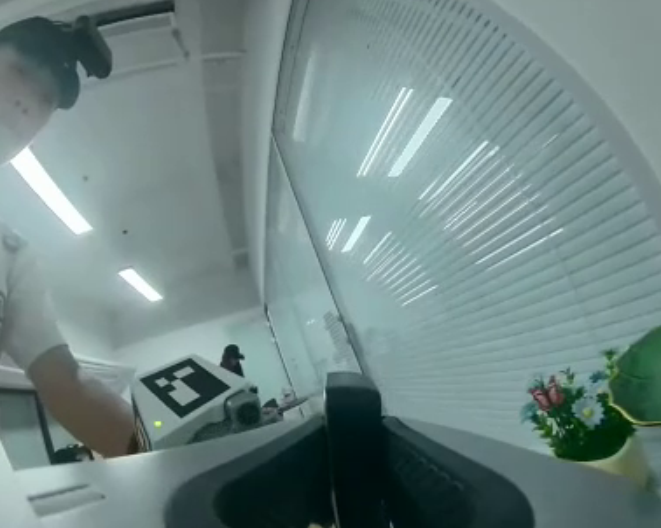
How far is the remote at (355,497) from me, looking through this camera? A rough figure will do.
8 cm.
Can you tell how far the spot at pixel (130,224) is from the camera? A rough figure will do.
304 cm.
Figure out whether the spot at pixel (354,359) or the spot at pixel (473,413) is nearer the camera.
The spot at pixel (473,413).
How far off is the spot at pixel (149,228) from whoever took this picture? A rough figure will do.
324 cm.
